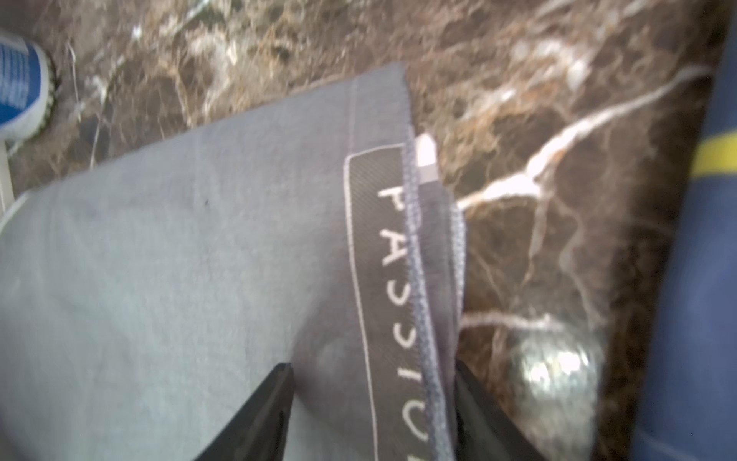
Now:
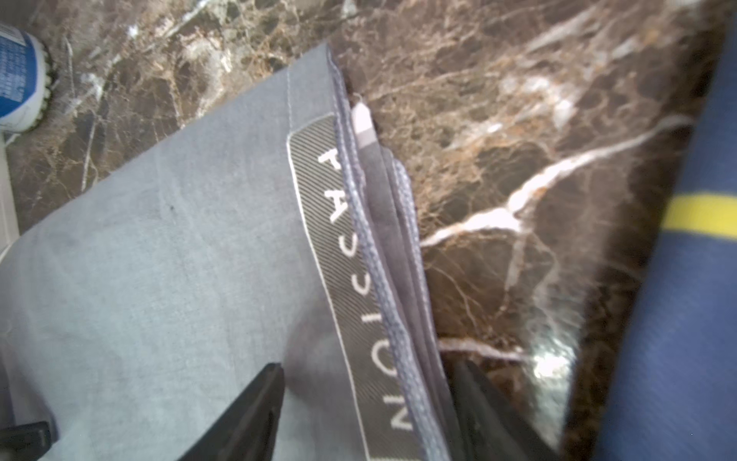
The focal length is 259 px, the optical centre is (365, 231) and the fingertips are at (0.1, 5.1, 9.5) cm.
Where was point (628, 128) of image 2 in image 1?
[645, 83]
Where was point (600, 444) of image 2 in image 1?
[642, 411]
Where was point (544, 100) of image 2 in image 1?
[557, 63]
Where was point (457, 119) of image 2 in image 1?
[469, 89]
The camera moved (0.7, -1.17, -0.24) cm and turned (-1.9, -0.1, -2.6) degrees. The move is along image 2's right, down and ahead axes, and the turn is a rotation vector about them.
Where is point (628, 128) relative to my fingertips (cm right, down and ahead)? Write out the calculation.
Match in image 1: (645, 83)
Lens distortion: small
With the camera's turn undone = (645, 83) rotated by (1.9, 0.1, 2.6) degrees = (658, 84)
Disparity in y = 84 - 128 = -44 px
Pixels from centre = 84 - 231 = -147 px
Depth = (focal length * move down - pixels from centre * move ahead) / disparity = (259 * (-1.17) - (-147) * (-0.24)) / (-44) = (-303.03 - 35.28) / (-44) = -338.31 / (-44) = 7.7 cm
Right of the camera ~ 7.9 cm
Down from the camera ~ -2.9 cm
From the fingertips = (right, down, depth) - fingertips = (7.9, -2.9, 7.7) - (0.1, 5.1, 9.5) = (7.8, -8.0, -1.8) cm
Would the fingertips close on that exact spot? no
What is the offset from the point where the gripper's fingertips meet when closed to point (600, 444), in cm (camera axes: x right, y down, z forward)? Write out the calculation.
Match in image 1: (642, 411)
Lens distortion: small, but non-square pixels can throw off triangulation
Depth ~ 7.7 cm
Right of the camera ~ 7.0 cm
Down from the camera ~ 5.9 cm
From the fingertips = (right, down, depth) - fingertips = (7.0, 5.9, 7.7) - (0.1, 5.1, 9.5) = (6.9, 0.8, -1.8) cm
Would the fingertips close on that exact spot? no
